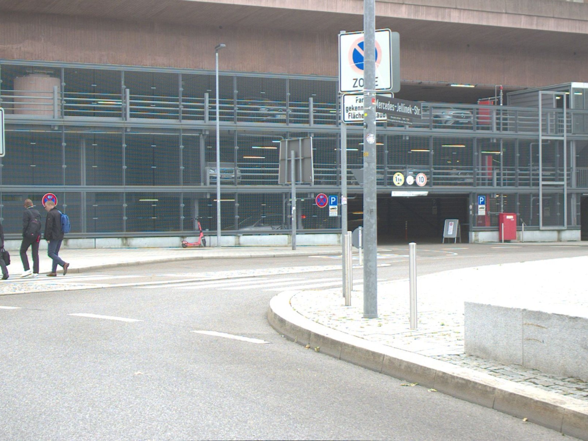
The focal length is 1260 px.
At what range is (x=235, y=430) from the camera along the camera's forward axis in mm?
8704

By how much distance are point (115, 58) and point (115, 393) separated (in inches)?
1821

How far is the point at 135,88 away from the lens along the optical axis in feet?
203

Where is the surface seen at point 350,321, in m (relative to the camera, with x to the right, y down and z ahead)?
(0.65, 1.17, 14.63)

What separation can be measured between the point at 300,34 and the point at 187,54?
596 cm

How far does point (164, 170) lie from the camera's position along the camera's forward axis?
56182mm

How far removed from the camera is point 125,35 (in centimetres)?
5545

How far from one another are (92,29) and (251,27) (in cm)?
778

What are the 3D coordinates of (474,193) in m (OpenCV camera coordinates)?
(8.56, -1.26, 59.77)

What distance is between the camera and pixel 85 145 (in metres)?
48.9

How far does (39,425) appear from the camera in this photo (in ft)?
29.0

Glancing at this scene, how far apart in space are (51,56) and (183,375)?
44316 millimetres

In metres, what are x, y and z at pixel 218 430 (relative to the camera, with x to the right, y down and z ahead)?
(-0.53, 1.45, 8.74)

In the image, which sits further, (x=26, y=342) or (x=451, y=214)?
(x=451, y=214)

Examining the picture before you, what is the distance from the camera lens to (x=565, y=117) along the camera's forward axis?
61.1 metres

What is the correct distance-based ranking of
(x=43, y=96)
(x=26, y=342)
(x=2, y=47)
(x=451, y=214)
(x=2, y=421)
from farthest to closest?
(x=451, y=214) → (x=2, y=47) → (x=43, y=96) → (x=26, y=342) → (x=2, y=421)

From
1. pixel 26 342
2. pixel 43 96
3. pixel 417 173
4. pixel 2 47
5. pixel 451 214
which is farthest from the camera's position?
pixel 451 214

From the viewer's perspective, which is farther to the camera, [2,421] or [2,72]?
[2,72]

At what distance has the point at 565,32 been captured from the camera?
63530 mm

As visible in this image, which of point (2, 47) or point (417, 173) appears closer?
point (2, 47)

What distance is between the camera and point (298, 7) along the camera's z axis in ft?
181

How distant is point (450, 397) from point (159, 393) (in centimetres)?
239

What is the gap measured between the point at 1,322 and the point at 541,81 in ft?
178
